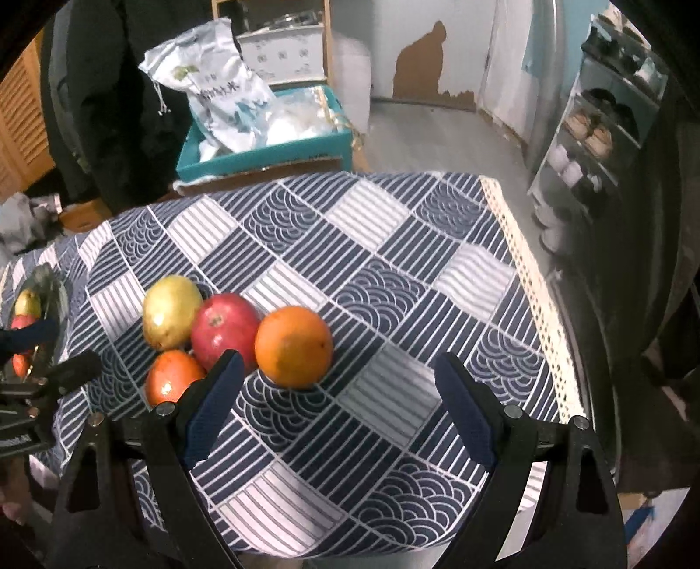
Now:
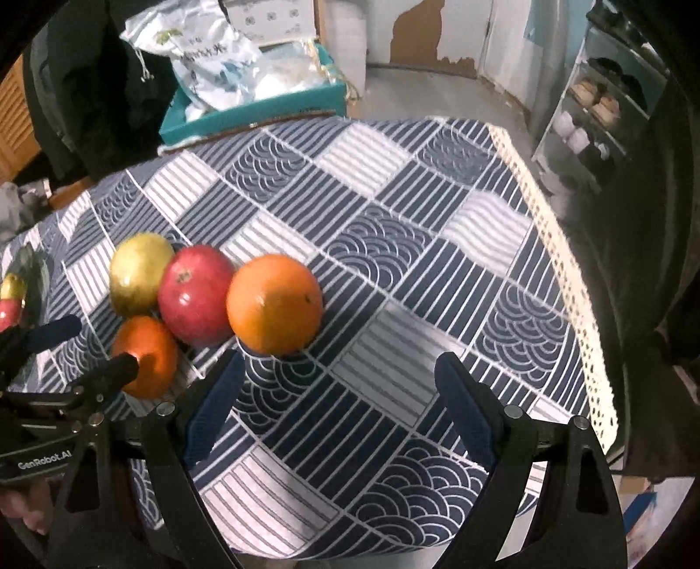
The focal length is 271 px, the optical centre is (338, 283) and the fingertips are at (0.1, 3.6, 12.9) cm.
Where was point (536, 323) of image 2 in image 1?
[513, 360]
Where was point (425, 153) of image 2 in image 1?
[422, 208]
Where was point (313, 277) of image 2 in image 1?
[324, 323]
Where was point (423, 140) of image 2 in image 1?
[421, 196]
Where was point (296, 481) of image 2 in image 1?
[308, 490]
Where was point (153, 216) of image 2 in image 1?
[176, 256]
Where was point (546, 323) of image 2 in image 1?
[523, 360]
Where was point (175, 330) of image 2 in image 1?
[207, 366]
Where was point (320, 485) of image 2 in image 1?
[328, 493]
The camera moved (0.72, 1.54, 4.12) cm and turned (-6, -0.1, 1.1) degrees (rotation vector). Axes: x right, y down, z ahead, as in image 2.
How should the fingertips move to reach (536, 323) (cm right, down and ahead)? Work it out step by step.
Match in image 1: (513, 360)
Lens distortion: too large to triangulate
Estimated depth ≈ 17.4 cm
Right of the camera ≈ 16.0 cm
Down from the camera ≈ 3.2 cm
Offset = (right, down, depth) − fingertips = (16.0, 3.2, 17.4) − (0.1, 3.6, 12.9) = (15.9, -0.4, 4.5) cm
Would closing now pinch that exact spot? no
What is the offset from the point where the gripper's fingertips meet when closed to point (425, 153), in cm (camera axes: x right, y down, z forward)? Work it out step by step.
Match in image 1: (422, 208)
Lens distortion: too large to triangulate
Estimated depth ≈ 25.9 cm
Right of the camera ≈ 9.4 cm
Down from the camera ≈ -14.1 cm
Offset = (right, down, depth) − fingertips = (9.4, -14.1, 25.9) − (0.1, 3.6, 12.9) = (9.3, -17.7, 13.0) cm
Would closing now pinch that exact spot? no
